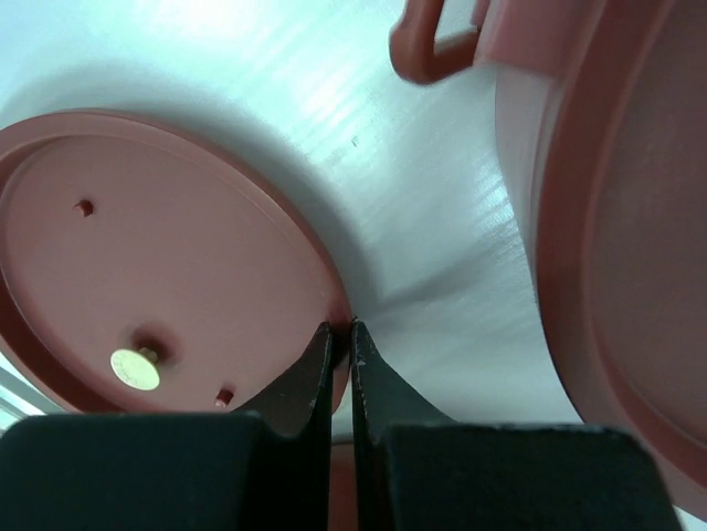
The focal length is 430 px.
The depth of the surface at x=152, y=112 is 0.13 meters.
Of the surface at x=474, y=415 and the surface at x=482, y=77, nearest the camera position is the surface at x=482, y=77.
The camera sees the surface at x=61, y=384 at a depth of 0.18 meters.
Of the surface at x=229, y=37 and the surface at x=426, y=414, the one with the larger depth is the surface at x=229, y=37.
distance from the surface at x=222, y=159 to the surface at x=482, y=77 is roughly 0.07 meters
